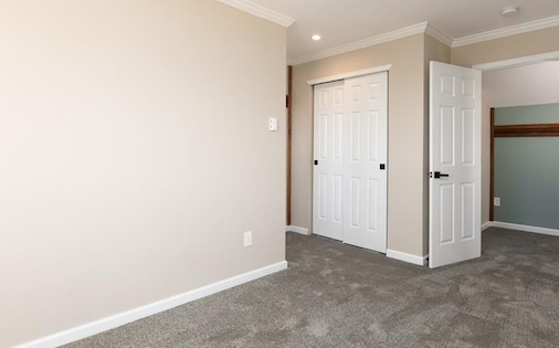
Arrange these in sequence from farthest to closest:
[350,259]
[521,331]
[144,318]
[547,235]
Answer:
[547,235] > [350,259] > [144,318] > [521,331]

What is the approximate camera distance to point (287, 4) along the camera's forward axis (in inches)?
115

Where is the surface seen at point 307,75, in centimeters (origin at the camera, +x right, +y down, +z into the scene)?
(40, -135, 454)

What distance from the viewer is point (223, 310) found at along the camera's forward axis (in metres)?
2.47

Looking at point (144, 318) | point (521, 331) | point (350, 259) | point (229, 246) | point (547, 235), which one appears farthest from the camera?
point (547, 235)

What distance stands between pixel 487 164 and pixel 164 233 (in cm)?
491

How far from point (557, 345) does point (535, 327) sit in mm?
199

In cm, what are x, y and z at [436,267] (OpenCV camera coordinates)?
(158, 94, 322)

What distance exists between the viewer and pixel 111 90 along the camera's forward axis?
88.3 inches

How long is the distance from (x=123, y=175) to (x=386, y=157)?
2.65 meters

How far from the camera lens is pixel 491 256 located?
3534 mm

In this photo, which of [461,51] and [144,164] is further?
[461,51]

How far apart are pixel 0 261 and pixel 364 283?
2.49 m

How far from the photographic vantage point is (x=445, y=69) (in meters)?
3.29

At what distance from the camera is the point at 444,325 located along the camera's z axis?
2.13 meters

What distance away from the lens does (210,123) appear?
2739 millimetres

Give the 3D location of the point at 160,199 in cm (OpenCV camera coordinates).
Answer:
(-85, 18, 249)

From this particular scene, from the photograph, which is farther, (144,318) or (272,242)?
(272,242)

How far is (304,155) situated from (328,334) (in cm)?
288

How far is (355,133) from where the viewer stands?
13.2 feet

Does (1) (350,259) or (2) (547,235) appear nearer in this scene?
(1) (350,259)

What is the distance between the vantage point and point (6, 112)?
1908mm

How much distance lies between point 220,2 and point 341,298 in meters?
2.59
